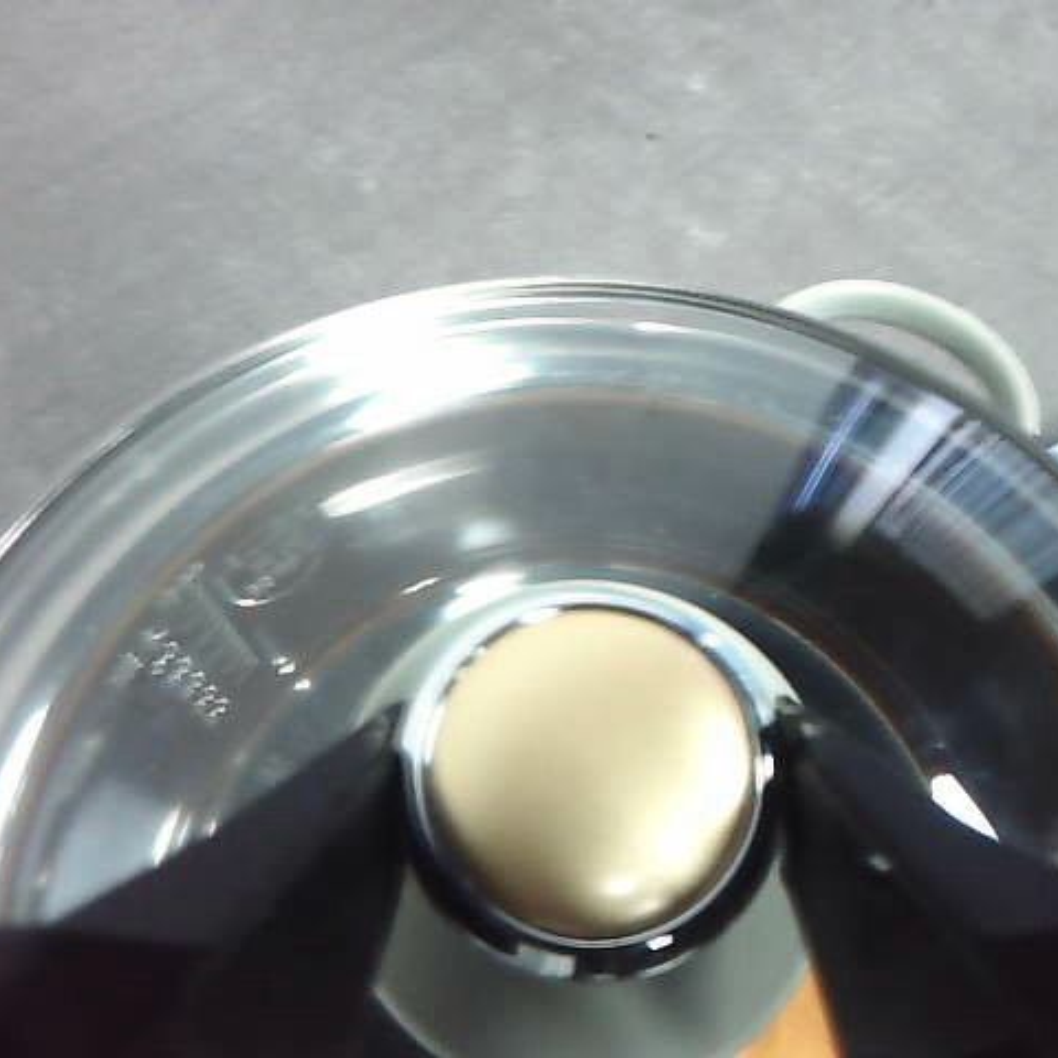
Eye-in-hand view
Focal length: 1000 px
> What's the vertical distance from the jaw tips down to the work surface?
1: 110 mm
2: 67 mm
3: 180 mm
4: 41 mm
3
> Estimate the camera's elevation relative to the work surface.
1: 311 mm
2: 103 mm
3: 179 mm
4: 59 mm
1
